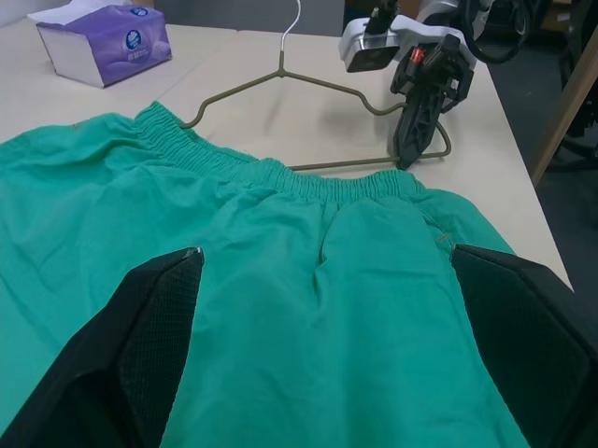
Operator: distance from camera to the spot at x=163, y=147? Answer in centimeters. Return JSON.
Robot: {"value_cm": 29.9}
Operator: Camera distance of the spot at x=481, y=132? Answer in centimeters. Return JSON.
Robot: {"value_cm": 34.0}
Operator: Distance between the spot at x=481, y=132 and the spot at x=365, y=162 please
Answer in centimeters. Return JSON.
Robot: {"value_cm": 12.5}
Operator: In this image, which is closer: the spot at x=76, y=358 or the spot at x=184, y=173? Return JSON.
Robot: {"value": "spot at x=76, y=358"}
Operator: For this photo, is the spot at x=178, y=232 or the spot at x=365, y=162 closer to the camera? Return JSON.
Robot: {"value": "spot at x=178, y=232"}
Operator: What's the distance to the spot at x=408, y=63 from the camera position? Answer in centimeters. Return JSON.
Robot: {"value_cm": 29.6}
